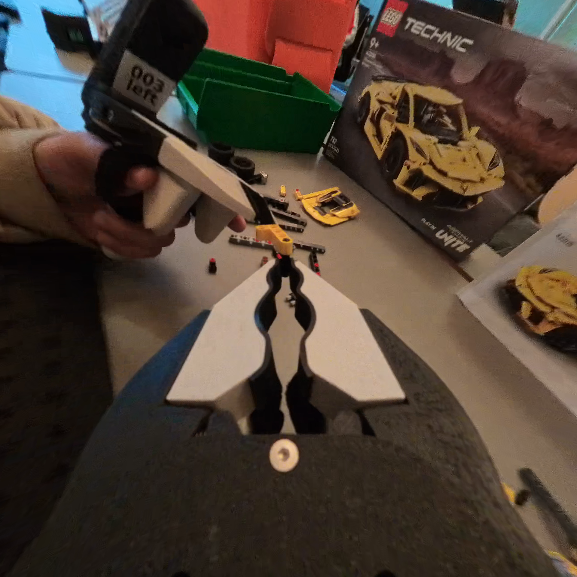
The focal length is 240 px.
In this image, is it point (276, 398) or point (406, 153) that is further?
point (406, 153)

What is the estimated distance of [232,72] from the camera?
1.761 feet

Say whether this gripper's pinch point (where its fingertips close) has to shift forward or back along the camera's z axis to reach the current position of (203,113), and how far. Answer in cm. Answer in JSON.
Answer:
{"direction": "forward", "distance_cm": 25.1}

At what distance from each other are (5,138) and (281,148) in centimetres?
44.1

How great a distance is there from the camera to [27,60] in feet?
1.534

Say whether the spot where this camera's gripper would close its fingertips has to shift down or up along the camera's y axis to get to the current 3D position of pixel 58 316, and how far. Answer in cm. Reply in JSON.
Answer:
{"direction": "down", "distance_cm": 3.6}

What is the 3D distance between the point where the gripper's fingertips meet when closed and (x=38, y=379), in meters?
0.174

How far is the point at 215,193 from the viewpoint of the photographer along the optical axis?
13.5 centimetres

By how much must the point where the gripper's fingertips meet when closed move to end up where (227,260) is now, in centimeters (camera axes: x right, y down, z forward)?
(-7.2, -1.9, 13.9)

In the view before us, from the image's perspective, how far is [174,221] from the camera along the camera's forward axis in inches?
6.07

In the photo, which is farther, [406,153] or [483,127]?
[406,153]

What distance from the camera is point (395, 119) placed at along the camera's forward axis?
0.438m

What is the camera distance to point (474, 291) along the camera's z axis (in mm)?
353

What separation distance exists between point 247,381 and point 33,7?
4.009ft

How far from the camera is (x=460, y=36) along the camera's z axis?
34.5 cm

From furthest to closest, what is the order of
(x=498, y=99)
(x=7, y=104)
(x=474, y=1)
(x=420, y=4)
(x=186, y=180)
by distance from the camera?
(x=474, y=1), (x=420, y=4), (x=498, y=99), (x=7, y=104), (x=186, y=180)

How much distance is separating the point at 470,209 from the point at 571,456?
339 millimetres

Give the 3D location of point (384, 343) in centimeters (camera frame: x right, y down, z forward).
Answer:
(3.2, 1.8, 8.0)

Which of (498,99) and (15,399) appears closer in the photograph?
(15,399)

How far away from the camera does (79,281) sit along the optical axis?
207 mm

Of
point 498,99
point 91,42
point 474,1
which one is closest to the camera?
point 498,99

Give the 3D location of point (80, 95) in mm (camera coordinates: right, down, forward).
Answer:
(-378, -350, 439)

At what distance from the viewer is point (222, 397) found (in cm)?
6.4

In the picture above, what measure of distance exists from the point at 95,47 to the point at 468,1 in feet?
5.722

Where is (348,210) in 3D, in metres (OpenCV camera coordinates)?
(0.103, -0.134, 0.415)

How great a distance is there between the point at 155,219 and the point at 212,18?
2.623ft

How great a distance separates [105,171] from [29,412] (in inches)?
5.95
